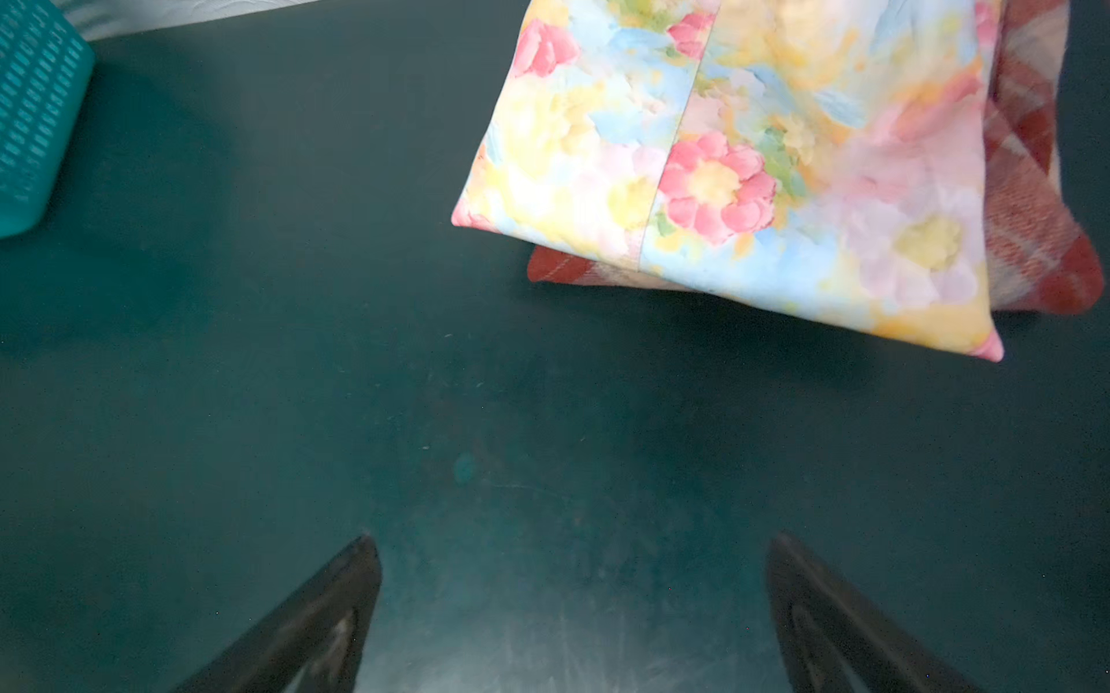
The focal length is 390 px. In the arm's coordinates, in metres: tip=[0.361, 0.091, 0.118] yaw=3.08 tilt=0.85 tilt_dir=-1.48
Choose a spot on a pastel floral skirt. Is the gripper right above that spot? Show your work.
Pastel floral skirt: pixel (750, 168)
Where the gripper would land: (600, 527)
Error right in the picture ≈ 0.074 m
Error up in the picture ≈ 0.132 m
Picture right, in the arm's axes = (cos(yaw), sin(yaw)) = (cos(3.08), sin(3.08)) = (-0.998, 0.062)
Picture up, in the arm's axes = (-sin(yaw), cos(yaw)) = (-0.062, -0.998)
Move = error right × picture right + error up × picture up = 0.074 × (-0.998, 0.062) + 0.132 × (-0.062, -0.998) = (-0.082, -0.127) m
Target = tip + move = (0.361, 0.091) + (-0.082, -0.127) = (0.279, -0.036) m
Length of the move = √((-0.082)² + (-0.127)²) = 0.151 m
Lined up (within 0.02 m)? 0.151 ≥ 0.02, so no
